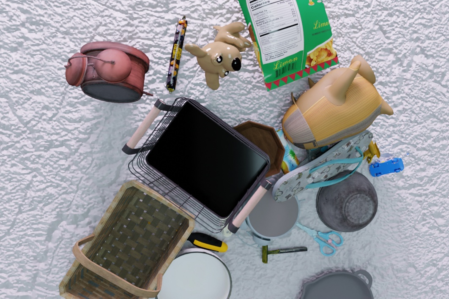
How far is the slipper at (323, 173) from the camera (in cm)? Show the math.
Edges: (273, 198), (372, 139)
Actual size across the line of sight ≈ 23.9 cm
Size in the image = √((372 - 273)² + (198 - 139)²) = 115 px
Focal length ≈ 390 px
Distance = focal length · actual size / size in the image = 390 · 23.9 / 115 = 81.1 cm
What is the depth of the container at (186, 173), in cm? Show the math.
Edges: (143, 120), (249, 198)
Actual size across the line of sight ≈ 24.2 cm
Size in the image = √((249 - 143)² + (198 - 120)²) = 132 px
Distance = focal length · actual size / size in the image = 390 · 24.2 / 132 = 71.5 cm
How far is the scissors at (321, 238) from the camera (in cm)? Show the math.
Edges: (297, 222), (329, 256)
Actual size across the line of sight ≈ 10.6 cm
Size in the image = √((329 - 297)² + (256 - 222)²) = 47 px
Distance = focal length · actual size / size in the image = 390 · 10.6 / 47 = 88.0 cm
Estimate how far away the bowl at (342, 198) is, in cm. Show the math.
Edges: (318, 217), (376, 192)
Actual size across the line of sight ≈ 13.9 cm
Size in the image = √((376 - 318)² + (217 - 192)²) = 63 px
Distance = focal length · actual size / size in the image = 390 · 13.9 / 63 = 86.0 cm
